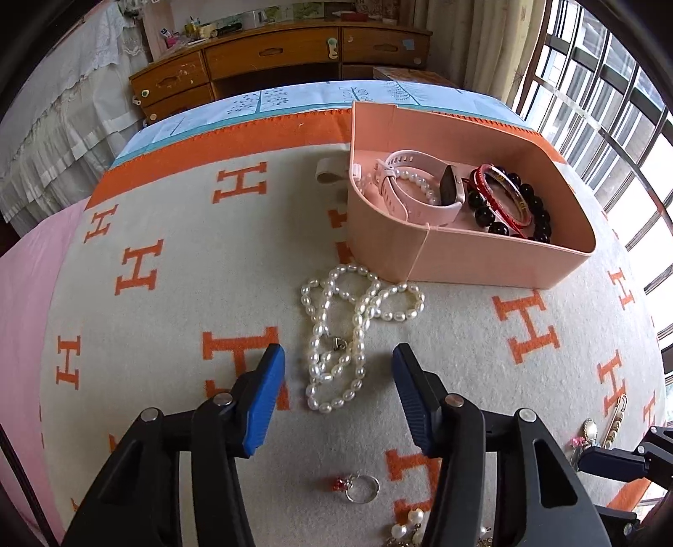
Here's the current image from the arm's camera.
Input: distance from the surface at (431, 246) to the pink box at pixel (484, 261) in cm? Return JSON.
Output: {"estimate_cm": 3.5}
Input: Give the depth of the pink box at pixel (484, 261) relative to the camera. In cm, please. Return JSON.
Output: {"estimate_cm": 12.0}
Input: What's the camera-distance offset of the surface at (185, 153) beyond the surface at (431, 246) in cm? Return JSON.
Output: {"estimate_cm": 10.9}
Input: The surface at (278, 378) further away than the surface at (354, 262)? Return JSON.
Output: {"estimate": false}
Input: For this image, is the camera closer to the surface at (369, 270) or not, when compared with the surface at (189, 216)? Return JSON.
Output: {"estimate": true}
Input: Give me the range from the camera to the surface at (270, 495). In cm, please. Return JSON.
Output: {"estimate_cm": 9.3}
